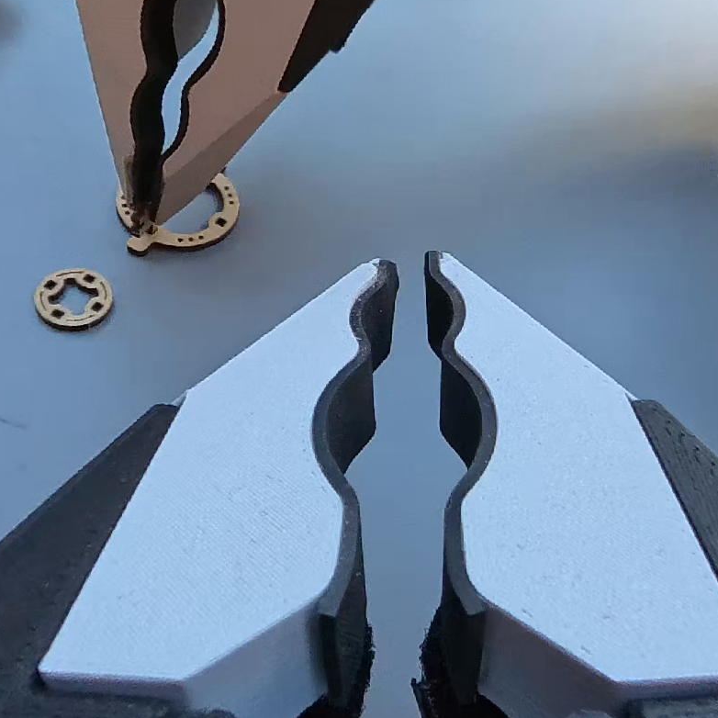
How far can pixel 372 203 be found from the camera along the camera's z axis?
0.928 feet

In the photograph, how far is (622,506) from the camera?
79 mm

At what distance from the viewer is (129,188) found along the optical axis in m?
0.230

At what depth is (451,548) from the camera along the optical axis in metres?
0.077

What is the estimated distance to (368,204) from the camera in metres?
0.282

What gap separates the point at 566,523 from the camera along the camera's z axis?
78mm

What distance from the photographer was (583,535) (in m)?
0.077

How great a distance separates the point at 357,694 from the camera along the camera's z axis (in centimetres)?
19.0
